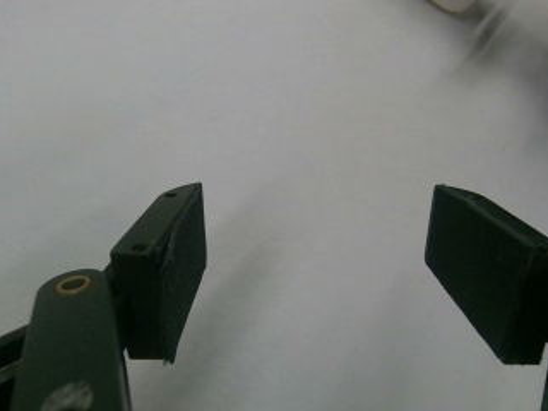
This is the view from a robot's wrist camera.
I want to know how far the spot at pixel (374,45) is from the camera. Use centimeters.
26.7 cm

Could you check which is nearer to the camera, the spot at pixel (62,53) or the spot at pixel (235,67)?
The spot at pixel (62,53)

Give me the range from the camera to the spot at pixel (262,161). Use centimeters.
18.6 cm

